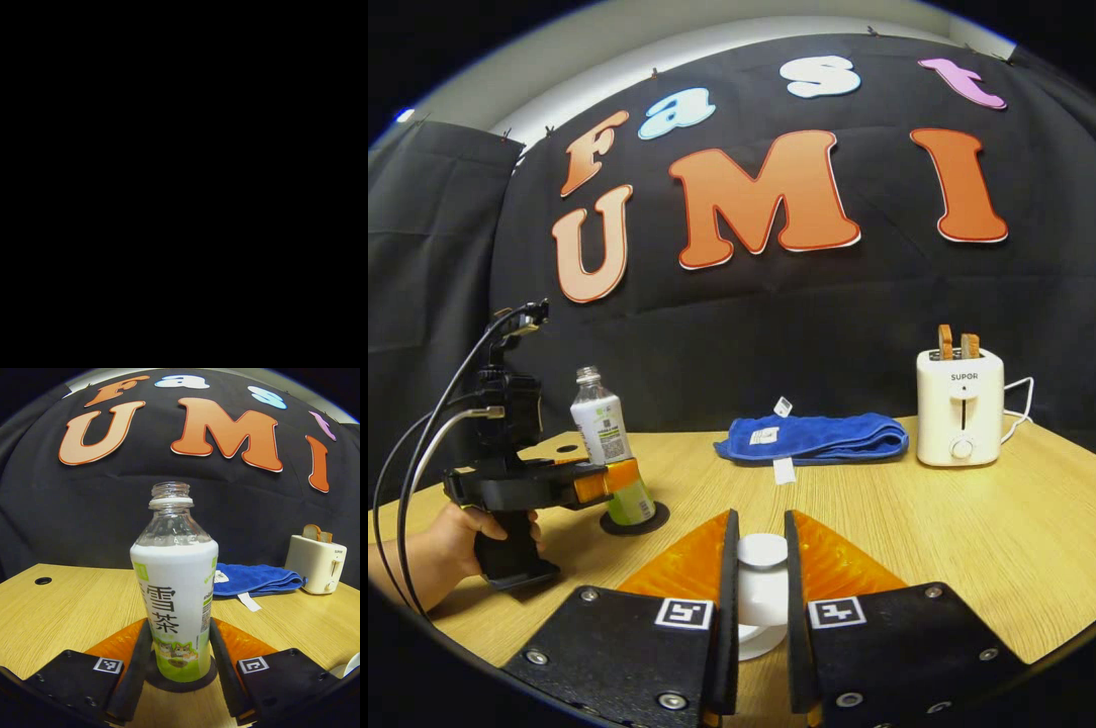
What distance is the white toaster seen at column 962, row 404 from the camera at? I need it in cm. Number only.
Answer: 29.4
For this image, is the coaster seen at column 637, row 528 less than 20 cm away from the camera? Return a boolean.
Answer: false
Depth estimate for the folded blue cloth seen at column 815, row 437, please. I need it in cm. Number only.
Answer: 45.7
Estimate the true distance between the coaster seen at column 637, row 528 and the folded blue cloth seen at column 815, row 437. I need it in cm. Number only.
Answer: 29.0
